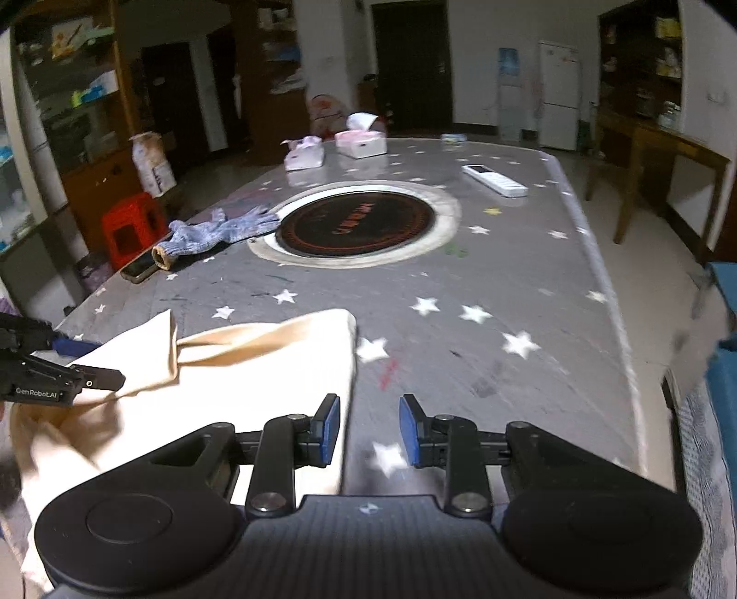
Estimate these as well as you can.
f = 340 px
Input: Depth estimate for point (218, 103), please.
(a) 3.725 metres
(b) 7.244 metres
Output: a
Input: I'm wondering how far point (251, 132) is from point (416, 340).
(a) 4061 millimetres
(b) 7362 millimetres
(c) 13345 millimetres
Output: a
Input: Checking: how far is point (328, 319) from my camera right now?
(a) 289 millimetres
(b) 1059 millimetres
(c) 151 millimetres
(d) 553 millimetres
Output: a
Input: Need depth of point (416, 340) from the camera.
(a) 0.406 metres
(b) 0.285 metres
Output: b
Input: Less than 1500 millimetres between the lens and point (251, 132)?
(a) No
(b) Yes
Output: a
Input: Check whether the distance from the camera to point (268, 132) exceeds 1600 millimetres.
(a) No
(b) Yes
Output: b
